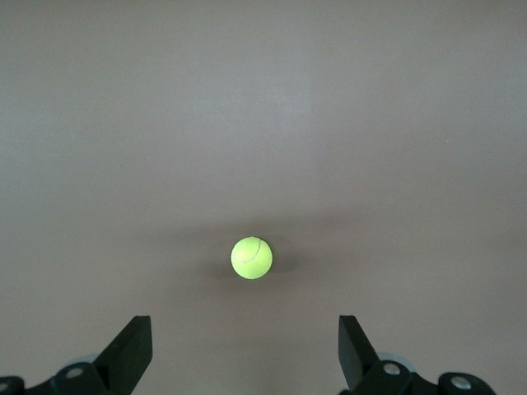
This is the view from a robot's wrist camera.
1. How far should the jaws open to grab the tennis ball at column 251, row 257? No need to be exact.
Around 67 mm
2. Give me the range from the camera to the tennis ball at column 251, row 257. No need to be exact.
Around 512 mm
